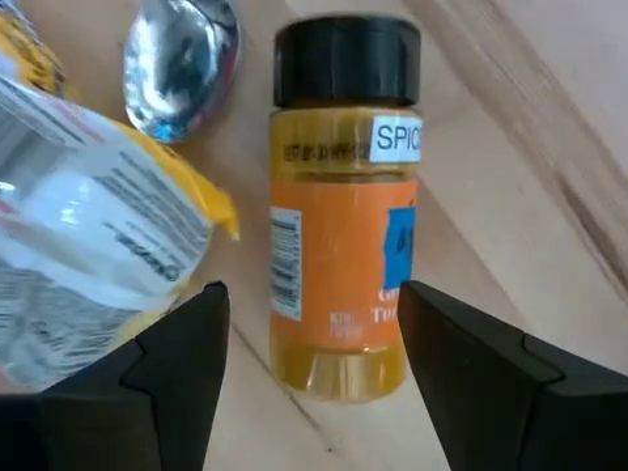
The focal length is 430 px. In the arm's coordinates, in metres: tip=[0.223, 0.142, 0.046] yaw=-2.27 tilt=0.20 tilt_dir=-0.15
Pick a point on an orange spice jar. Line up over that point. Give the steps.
Orange spice jar: at (344, 208)
Spot straight below the gripper: (325, 288)
Gap right in the picture ≈ 0.004 m
Gap up in the picture ≈ 0.023 m
Picture right, in the arm's axes = (cos(yaw), sin(yaw)) = (cos(-2.27), sin(-2.27)) = (-0.644, -0.765)
Picture up, in the arm's axes = (-sin(yaw), cos(yaw)) = (0.765, -0.644)
Move = gap right * picture right + gap up * picture up = 0.004 * (-0.644, -0.765) + 0.023 * (0.765, -0.644) = (0.015, -0.018) m
Goal = tip + move = (0.223, 0.142) + (0.015, -0.018) = (0.238, 0.124) m
Length of the move = sqrt(0.015^2 + (-0.018)^2) = 0.023 m
Lined up before the move (within 0.02 m)? 0.023 >= 0.02, so no
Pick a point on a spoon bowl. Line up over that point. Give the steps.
Spoon bowl: at (181, 59)
Spot straight below the gripper: (325, 288)
Gap right in the picture ≈ -0.047 m
Gap up in the picture ≈ 0.067 m
Picture right, in the arm's axes = (cos(yaw), sin(yaw)) = (cos(-2.27), sin(-2.27)) = (-0.644, -0.765)
Picture up, in the arm's axes = (-sin(yaw), cos(yaw)) = (0.765, -0.644)
Move = gap right * picture right + gap up * picture up = -0.047 * (-0.644, -0.765) + 0.067 * (0.765, -0.644) = (0.082, -0.007) m
Goal = tip + move = (0.223, 0.142) + (0.082, -0.007) = (0.305, 0.135) m
Length of the move = sqrt(0.082^2 + (-0.007)^2) = 0.082 m
Lined up before the move (within 0.02 m)? 0.082 >= 0.02, so no
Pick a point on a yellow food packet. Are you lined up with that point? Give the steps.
Yellow food packet: at (22, 236)
Spot straight below the gripper: (325, 288)
Gap right in the picture ≈ -0.087 m
Gap up in the picture ≈ 0.015 m
Picture right, in the arm's axes = (cos(yaw), sin(yaw)) = (cos(-2.27), sin(-2.27)) = (-0.644, -0.765)
Picture up, in the arm's axes = (-sin(yaw), cos(yaw)) = (0.765, -0.644)
Move = gap right * picture right + gap up * picture up = -0.087 * (-0.644, -0.765) + 0.015 * (0.765, -0.644) = (0.068, 0.057) m
Goal = tip + move = (0.223, 0.142) + (0.068, 0.057) = (0.291, 0.199) m
Length of the move = sqrt(0.068^2 + 0.057^2) = 0.089 m
Lined up (within 0.02 m)? 0.089 >= 0.02, so no
